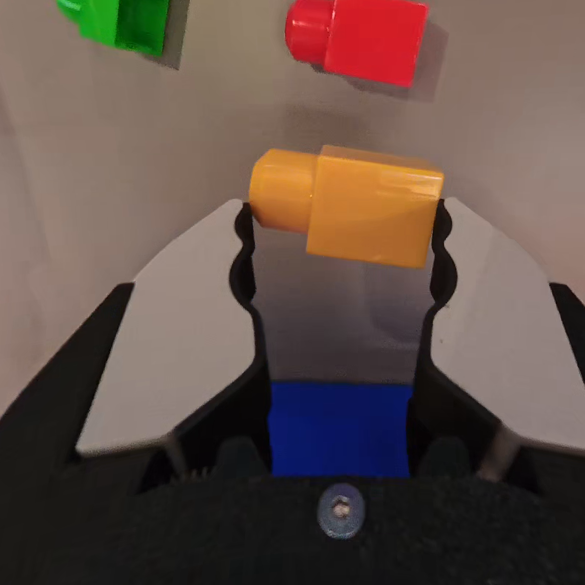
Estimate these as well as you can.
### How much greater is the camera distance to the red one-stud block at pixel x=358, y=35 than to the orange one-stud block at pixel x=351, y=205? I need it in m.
0.029

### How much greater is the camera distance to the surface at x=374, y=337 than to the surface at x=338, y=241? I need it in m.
0.122

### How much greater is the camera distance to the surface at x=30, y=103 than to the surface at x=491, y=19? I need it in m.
0.078

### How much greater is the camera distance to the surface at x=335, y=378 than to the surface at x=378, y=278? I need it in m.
0.040

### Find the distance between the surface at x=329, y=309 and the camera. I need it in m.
0.244

